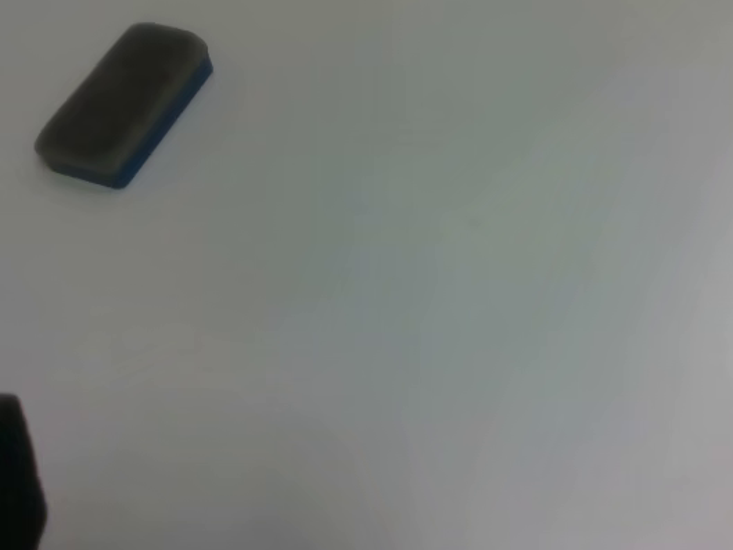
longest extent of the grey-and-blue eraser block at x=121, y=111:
111 mm.
